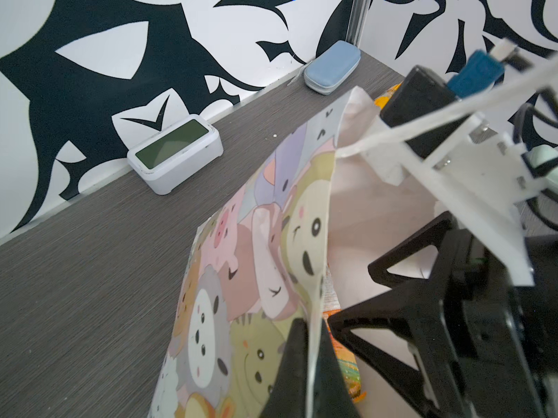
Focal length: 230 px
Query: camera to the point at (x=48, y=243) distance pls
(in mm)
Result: 379 millimetres
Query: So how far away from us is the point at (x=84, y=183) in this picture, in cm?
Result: 43.7 centimetres
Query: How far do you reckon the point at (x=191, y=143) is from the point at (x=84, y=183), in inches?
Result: 7.7 inches
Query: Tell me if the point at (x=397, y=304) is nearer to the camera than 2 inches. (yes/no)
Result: no
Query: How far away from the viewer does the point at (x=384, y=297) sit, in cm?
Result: 11.3 centimetres
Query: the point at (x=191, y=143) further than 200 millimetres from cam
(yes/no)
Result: yes
